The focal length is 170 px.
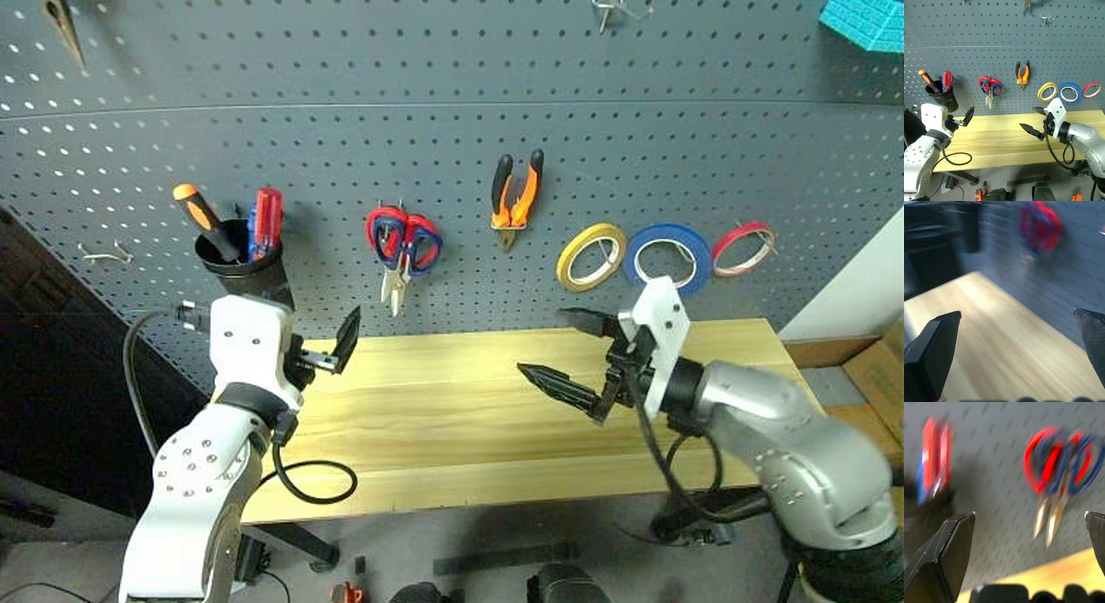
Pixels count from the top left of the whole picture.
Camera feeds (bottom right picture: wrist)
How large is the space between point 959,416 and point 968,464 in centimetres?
5.6

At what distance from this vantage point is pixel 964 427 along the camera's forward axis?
19.9 cm

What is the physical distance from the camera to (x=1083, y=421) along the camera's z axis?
21.7 cm

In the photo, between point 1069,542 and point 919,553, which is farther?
point 1069,542

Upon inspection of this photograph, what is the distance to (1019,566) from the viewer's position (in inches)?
13.57

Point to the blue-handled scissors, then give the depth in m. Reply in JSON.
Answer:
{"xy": [1080, 464], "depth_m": 0.219}

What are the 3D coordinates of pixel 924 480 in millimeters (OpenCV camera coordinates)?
(-83, -23, 179)

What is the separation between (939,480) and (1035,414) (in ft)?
0.463

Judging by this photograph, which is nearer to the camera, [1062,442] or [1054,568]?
[1062,442]

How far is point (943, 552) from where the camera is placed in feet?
0.216

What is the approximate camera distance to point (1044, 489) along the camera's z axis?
0.231 metres

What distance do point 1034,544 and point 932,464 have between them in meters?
0.231

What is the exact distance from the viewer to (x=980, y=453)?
21.6cm

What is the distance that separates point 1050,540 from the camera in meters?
0.320

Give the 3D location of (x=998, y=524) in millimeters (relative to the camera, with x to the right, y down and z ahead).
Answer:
(-10, 37, 282)

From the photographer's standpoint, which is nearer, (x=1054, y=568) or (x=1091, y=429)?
(x=1091, y=429)

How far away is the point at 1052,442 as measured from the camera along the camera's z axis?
196 millimetres
